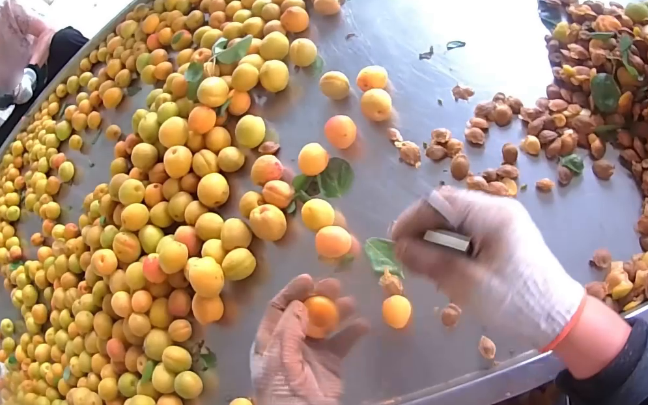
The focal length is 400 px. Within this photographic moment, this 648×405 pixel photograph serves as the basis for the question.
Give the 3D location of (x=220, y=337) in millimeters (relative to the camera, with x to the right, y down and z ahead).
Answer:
(-139, 171, 490)

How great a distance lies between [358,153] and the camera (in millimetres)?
495

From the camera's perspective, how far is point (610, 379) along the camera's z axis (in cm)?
19.1

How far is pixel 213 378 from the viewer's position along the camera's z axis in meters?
0.478

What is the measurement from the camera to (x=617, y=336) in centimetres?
19.0

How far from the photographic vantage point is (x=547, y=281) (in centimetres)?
20.7

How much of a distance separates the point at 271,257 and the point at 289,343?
0.229m

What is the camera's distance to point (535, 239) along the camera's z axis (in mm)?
225

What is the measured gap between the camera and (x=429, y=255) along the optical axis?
0.241 m

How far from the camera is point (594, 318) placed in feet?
0.649

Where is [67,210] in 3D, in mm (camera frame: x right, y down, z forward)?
(-592, 0, 784)

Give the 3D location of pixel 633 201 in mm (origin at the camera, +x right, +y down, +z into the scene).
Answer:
(350, -13, 357)

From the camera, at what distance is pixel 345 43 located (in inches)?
22.51
